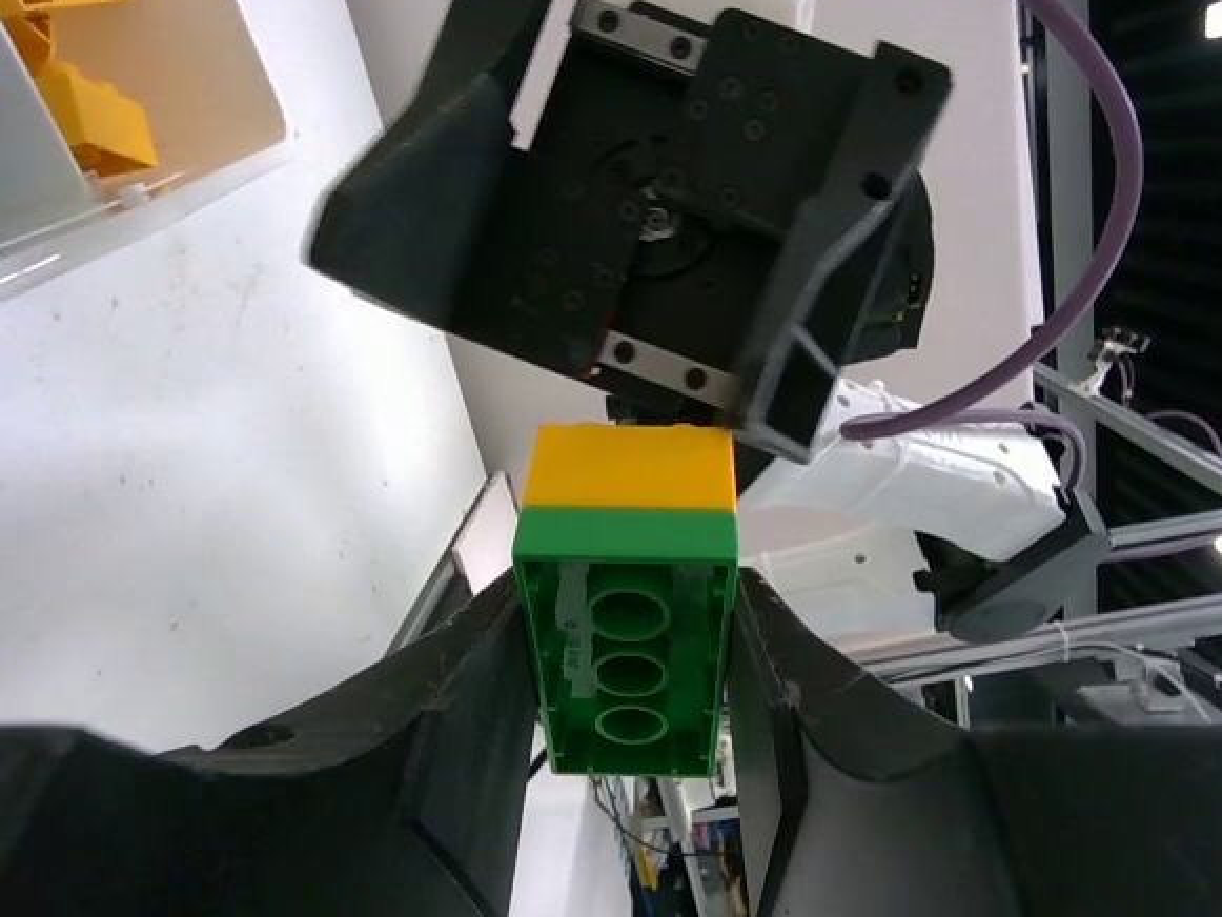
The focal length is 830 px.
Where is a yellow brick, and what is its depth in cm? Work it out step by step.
Pixel: (585, 463)
Opposite edges: (531, 467), (732, 467)
Apparent span = 732 - 531 = 201 px
True span ≈ 3.2 cm
Depth = focal length × true span / apparent span = 830 × 3.2 / 201 = 13.2 cm
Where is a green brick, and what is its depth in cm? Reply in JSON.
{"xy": [627, 589], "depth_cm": 12.5}
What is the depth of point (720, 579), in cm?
12.5
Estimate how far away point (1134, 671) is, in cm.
87.7
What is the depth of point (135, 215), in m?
0.211
